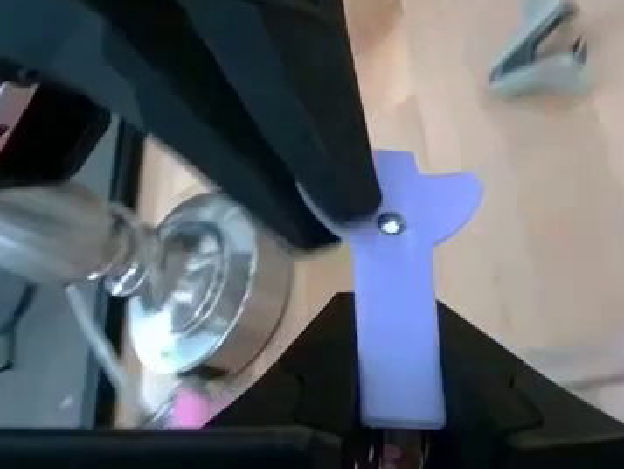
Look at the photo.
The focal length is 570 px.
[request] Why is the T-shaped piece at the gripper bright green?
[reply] It isn't green; the piece at the gripper is lavender.
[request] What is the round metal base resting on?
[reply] A light wooden surface
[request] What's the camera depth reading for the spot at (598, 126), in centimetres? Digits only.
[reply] 27.6
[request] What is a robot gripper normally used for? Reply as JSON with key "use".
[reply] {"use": "grasping and holding objects"}
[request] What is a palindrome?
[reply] A palindrome is a word or phrase that reads the same forwards and backwards, such as "level".
